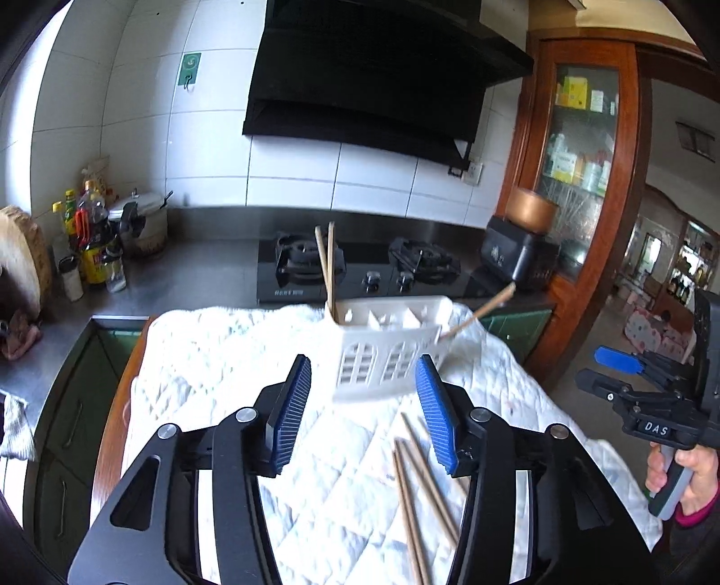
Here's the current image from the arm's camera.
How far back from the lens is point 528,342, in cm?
100.5
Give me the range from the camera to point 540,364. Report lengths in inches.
41.3
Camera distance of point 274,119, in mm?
753
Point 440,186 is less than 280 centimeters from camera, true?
Yes.
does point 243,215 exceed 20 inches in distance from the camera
Yes.
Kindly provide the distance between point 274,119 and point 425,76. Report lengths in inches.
22.2
